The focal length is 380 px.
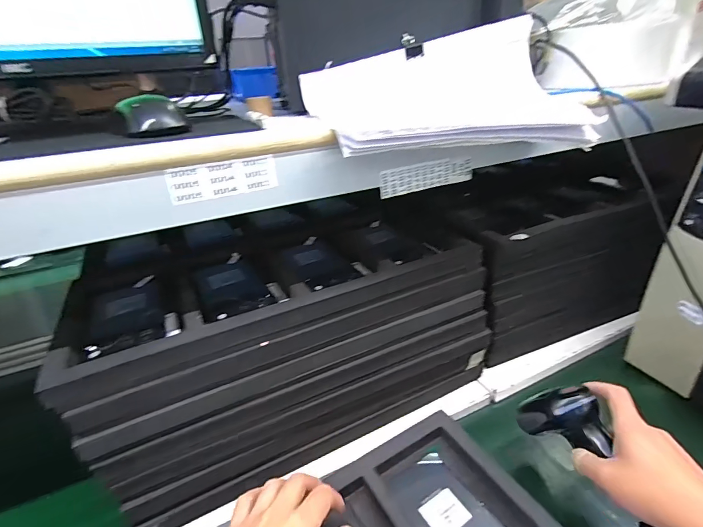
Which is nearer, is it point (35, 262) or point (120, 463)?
point (120, 463)

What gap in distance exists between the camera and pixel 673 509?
319 mm

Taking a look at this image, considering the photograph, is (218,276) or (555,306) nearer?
(218,276)

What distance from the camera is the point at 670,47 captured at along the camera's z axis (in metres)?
0.580

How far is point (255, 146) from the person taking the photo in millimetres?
340

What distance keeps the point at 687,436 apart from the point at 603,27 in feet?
1.980

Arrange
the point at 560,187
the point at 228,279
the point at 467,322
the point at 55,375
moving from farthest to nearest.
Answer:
the point at 560,187, the point at 467,322, the point at 228,279, the point at 55,375

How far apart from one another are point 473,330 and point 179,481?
415mm

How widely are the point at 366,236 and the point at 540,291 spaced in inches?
10.89

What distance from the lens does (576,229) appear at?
1.695 feet

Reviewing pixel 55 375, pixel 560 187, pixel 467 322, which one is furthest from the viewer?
pixel 560 187

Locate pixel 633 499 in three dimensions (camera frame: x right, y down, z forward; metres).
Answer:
(0.257, 0.215, 0.344)

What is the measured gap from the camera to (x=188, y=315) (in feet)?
1.297

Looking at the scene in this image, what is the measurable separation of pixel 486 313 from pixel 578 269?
0.152m

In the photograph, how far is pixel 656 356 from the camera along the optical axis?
1.866 ft

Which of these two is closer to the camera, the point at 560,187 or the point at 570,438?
the point at 570,438

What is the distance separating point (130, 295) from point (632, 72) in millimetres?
742

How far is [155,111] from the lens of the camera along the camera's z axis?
37.5 cm

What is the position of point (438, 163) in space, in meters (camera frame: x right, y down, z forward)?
(0.099, -0.114, 0.430)

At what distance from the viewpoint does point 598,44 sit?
1.800 feet

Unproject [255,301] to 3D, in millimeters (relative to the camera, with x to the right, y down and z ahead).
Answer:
(-110, 43, 431)

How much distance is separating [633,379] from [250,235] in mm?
669

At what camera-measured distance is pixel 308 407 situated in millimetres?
480
